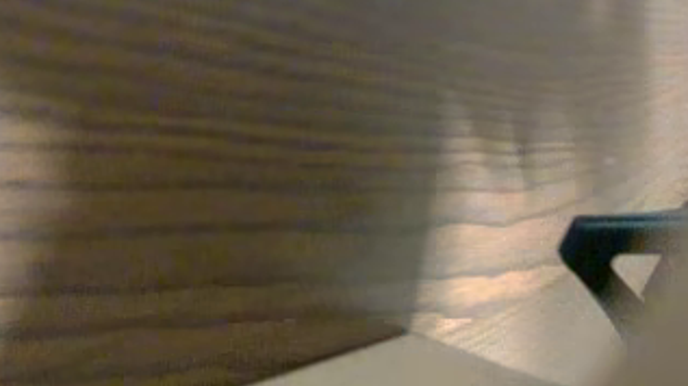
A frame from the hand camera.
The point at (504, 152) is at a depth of 34.2 centimetres.
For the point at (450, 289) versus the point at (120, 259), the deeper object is the point at (450, 289).
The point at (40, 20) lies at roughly 14.5 centimetres from the camera.
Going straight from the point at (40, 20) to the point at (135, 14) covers 2.4 centimetres.
